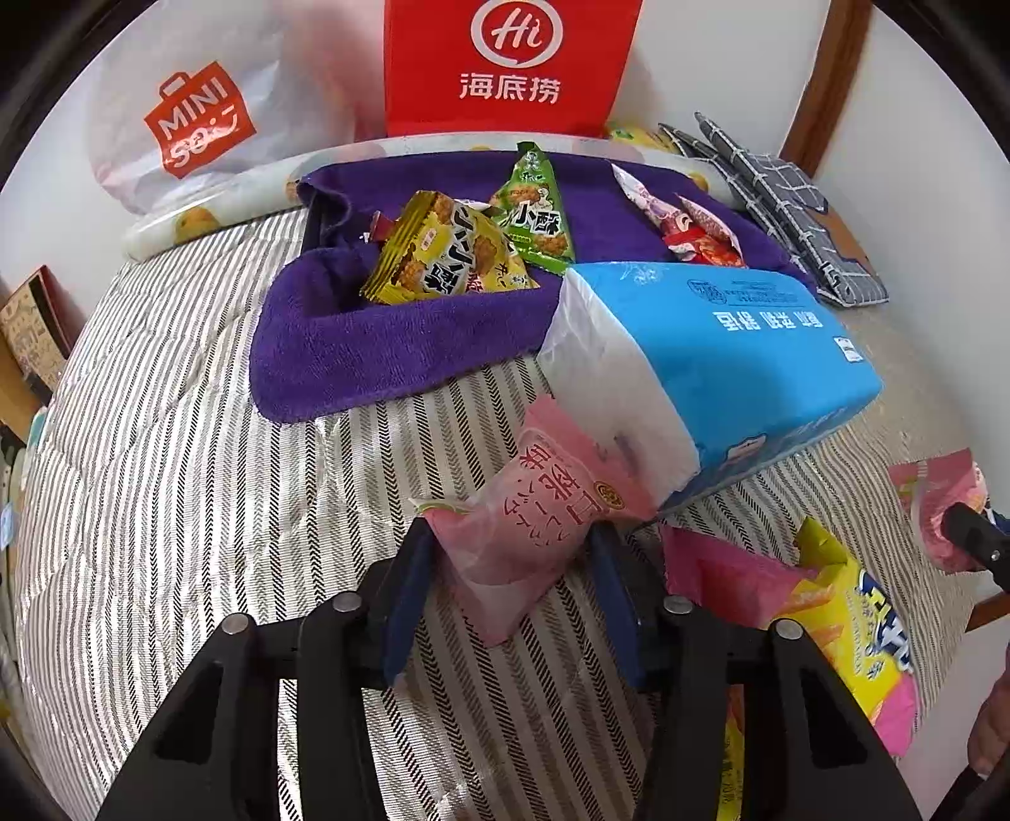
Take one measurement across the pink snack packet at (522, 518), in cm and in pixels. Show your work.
Real size ≈ 6.3 cm
Opposite edges: (448, 581), (601, 452)
Size in the image = √((601 - 448)² + (581 - 452)²) = 200 px
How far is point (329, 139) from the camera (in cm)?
24.4
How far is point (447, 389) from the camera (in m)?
0.162
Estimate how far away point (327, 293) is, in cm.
14.9
